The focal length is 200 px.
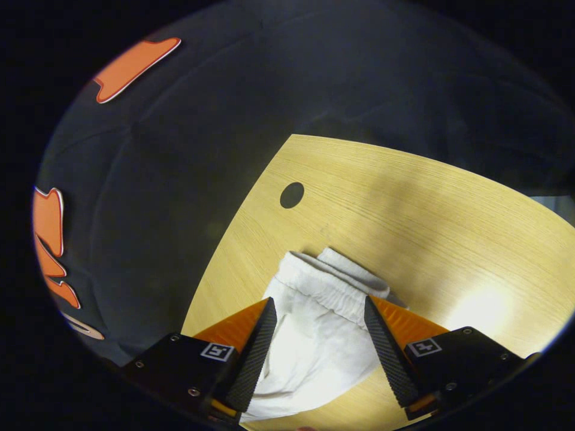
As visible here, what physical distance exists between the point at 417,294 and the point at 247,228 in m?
0.359

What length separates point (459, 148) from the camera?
399mm

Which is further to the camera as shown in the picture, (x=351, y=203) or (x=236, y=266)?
(x=236, y=266)

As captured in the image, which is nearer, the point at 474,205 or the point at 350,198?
the point at 474,205

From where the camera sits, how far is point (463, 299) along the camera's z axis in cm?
12.9

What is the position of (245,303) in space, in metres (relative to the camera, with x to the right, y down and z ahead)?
(-0.088, 0.193, 0.335)

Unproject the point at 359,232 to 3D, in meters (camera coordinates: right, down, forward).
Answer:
(0.101, 0.027, 0.258)

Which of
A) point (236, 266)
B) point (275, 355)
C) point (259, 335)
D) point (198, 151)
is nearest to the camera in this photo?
point (259, 335)

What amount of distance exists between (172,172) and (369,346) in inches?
17.25

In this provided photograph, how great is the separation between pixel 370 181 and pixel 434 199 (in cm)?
10.9

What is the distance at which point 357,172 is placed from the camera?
0.307 metres

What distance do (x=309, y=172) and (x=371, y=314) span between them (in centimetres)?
32.4

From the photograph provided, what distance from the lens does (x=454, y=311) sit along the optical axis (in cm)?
12.9

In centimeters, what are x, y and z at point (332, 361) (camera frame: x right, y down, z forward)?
(5.0, 21.6, 17.6)

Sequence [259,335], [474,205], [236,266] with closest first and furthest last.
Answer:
[259,335] → [474,205] → [236,266]

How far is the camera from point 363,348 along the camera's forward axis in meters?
0.162

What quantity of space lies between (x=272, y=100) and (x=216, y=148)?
0.165 m

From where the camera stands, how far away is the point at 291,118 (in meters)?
0.404

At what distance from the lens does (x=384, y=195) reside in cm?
25.8

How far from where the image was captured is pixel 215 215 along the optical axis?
1.422ft

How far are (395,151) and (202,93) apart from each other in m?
0.366

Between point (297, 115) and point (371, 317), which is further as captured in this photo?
point (297, 115)

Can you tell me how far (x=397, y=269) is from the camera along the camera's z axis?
0.202 meters
